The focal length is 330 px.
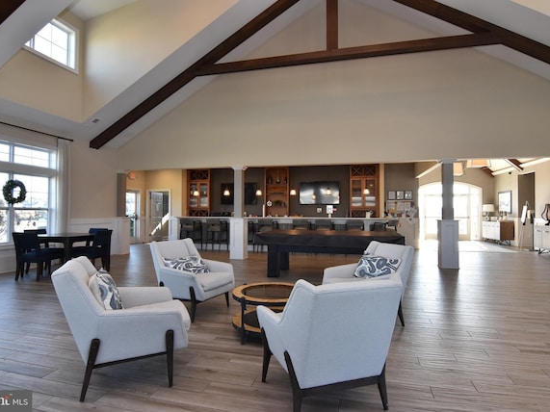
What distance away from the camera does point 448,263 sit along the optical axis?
23.7 ft

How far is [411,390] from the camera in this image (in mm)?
2350

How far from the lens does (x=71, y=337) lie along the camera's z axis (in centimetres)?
326

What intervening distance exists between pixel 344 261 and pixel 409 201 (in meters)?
4.89

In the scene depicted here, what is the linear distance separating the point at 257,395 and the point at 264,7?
6.97m

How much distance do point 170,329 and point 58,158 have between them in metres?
6.90

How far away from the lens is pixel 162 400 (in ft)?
7.29

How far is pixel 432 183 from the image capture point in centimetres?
1318

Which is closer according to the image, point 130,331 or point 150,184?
point 130,331

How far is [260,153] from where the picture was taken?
27.3ft

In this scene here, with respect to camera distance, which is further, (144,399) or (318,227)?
(318,227)

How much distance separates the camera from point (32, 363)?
8.92ft

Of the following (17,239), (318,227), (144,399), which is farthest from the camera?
(318,227)

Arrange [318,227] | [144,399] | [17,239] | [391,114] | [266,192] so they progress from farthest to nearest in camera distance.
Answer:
[266,192], [318,227], [391,114], [17,239], [144,399]

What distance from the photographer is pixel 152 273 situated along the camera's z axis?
6.40 meters

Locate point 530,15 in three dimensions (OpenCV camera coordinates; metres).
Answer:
(3.95, -2.94, 5.14)

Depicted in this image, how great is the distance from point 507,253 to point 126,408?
10712 millimetres

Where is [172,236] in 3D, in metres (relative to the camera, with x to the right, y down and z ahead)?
(-3.25, 0.97, 10.50)

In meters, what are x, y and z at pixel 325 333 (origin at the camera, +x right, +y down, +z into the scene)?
(0.28, 0.72, 1.87)

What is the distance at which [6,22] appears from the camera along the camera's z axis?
4748 millimetres

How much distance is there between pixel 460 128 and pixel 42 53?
870 cm

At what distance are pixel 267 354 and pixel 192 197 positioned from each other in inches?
435

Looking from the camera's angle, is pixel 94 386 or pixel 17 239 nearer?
pixel 94 386
